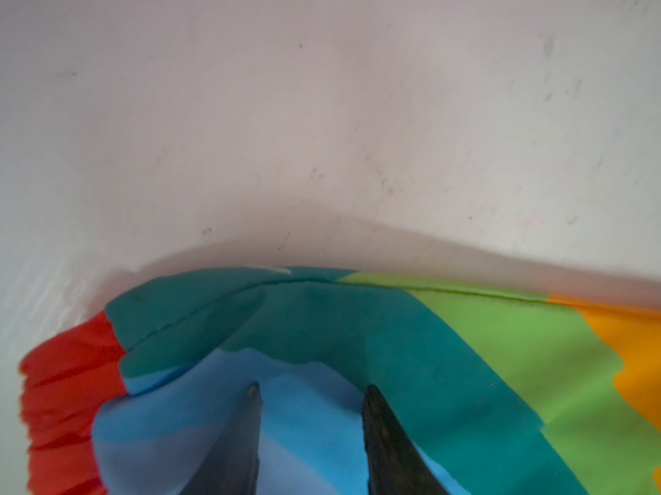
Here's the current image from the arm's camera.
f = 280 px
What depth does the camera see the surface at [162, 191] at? about 7.9 centimeters
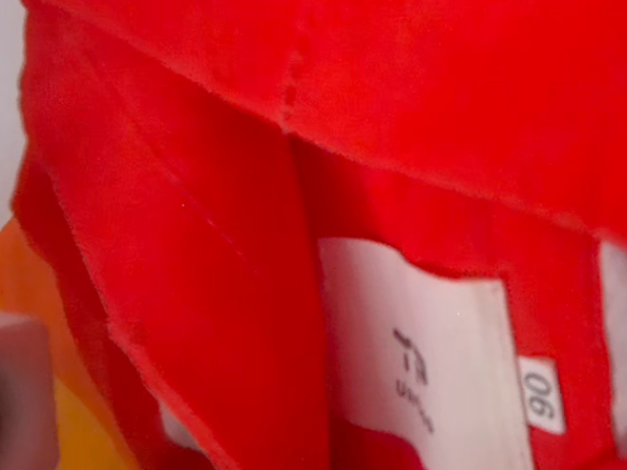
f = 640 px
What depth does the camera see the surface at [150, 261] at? about 11.0 centimeters
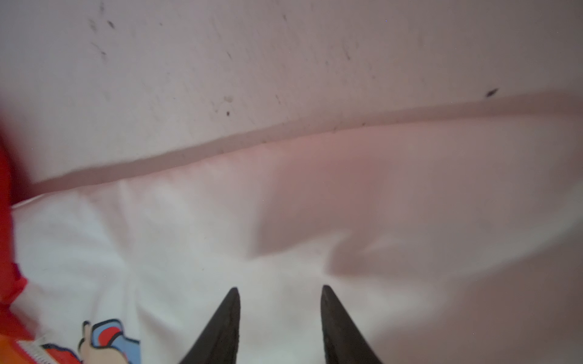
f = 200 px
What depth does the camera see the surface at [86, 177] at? about 14.0 centimeters
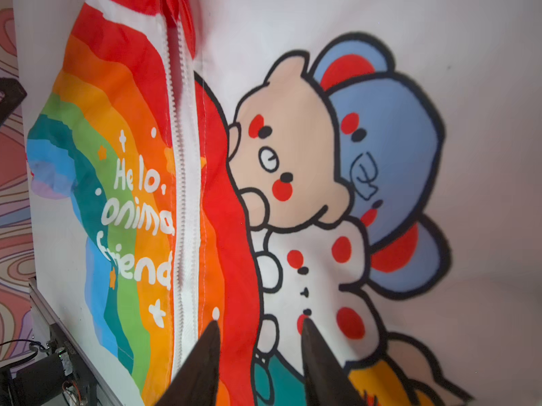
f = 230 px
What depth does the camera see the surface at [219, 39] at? about 14.7 centimeters
